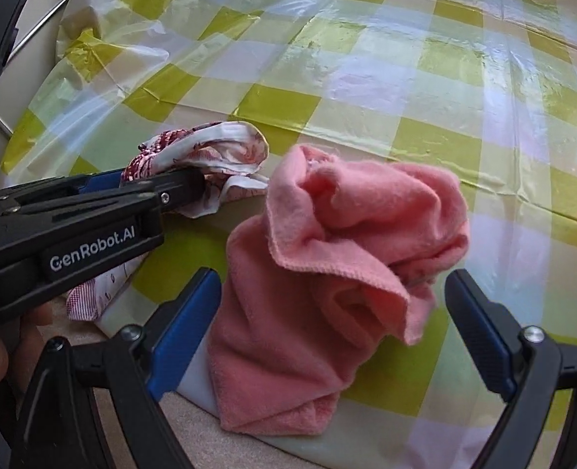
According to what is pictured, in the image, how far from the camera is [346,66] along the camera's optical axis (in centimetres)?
20.4

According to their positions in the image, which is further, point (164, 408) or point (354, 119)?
point (354, 119)

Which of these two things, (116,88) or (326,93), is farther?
(116,88)

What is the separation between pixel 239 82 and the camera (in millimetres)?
216

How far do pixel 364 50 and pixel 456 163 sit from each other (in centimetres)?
12.8

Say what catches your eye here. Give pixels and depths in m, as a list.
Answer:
- pink towel [340,257]: 0.092 m

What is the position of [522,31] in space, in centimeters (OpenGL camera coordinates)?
(24.7, 21.1, -19.6)

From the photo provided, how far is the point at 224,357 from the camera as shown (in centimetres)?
12.6

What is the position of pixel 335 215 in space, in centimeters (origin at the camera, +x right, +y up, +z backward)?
(1.5, 0.6, -9.8)

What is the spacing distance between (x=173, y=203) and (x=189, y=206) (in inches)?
0.92

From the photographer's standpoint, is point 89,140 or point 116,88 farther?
point 116,88

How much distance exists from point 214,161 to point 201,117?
0.261 feet

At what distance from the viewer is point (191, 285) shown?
0.333ft

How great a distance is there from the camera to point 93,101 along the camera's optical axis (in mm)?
214

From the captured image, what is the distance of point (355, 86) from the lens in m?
0.194

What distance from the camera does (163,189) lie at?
133mm

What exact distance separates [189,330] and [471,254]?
13.5 centimetres

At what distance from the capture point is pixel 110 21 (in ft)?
0.701
